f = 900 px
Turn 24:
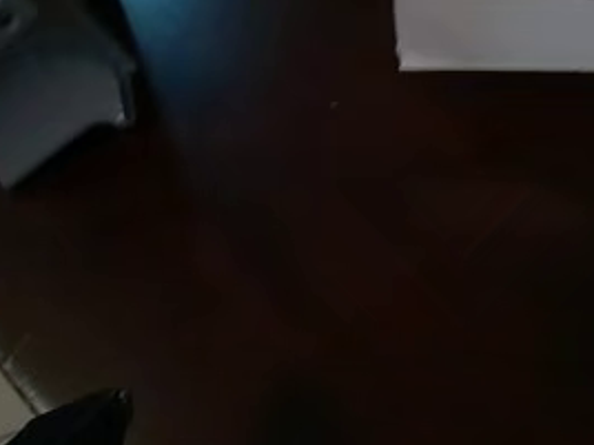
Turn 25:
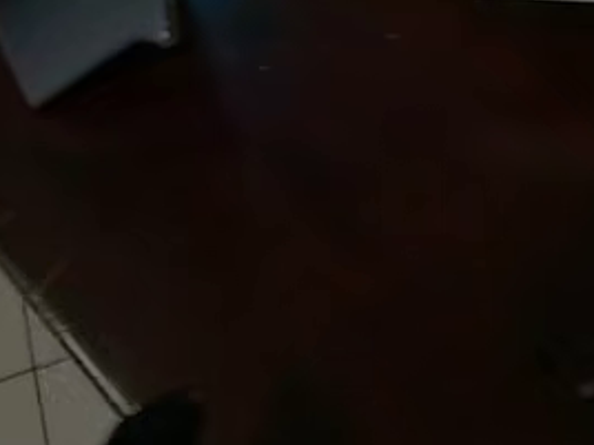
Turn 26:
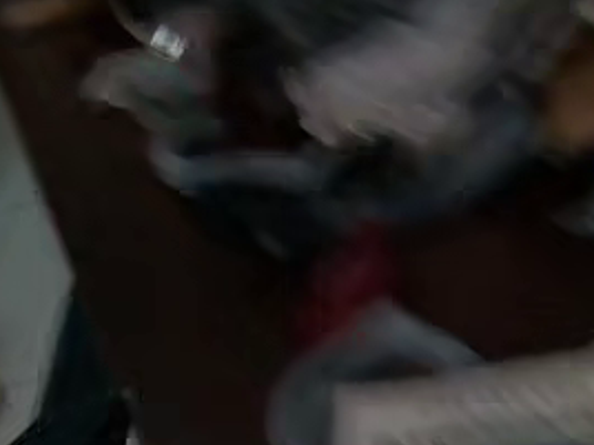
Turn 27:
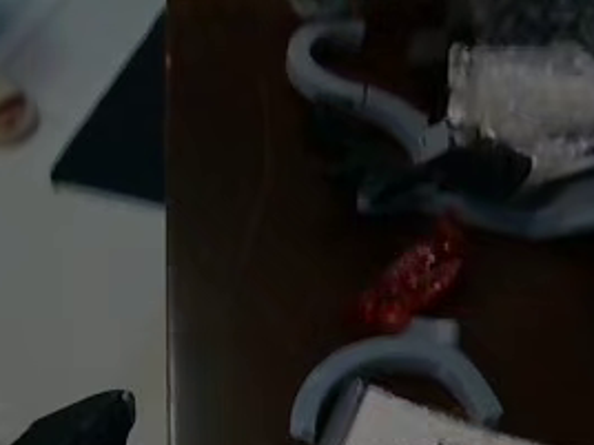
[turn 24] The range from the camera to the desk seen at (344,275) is 0.184 m.
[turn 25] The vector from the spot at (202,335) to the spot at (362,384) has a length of 0.031 m.
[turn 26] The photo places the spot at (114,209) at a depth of 0.410 m.
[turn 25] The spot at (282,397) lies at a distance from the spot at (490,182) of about 0.057 m.
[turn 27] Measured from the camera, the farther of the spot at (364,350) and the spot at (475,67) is the spot at (475,67).
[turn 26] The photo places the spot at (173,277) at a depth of 0.352 m.
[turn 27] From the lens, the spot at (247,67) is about 0.378 m away.
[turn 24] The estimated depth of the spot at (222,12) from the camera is 0.247 m.
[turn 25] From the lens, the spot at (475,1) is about 0.200 m away.
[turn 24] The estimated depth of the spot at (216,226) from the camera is 0.200 m.
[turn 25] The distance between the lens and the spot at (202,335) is 0.162 m.
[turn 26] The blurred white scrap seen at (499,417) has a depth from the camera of 0.236 m.
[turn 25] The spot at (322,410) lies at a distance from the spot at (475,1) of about 0.101 m.
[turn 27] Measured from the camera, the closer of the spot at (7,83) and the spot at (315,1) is the spot at (315,1).
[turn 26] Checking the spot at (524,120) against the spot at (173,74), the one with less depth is the spot at (524,120).
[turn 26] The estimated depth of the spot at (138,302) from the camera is 0.344 m.
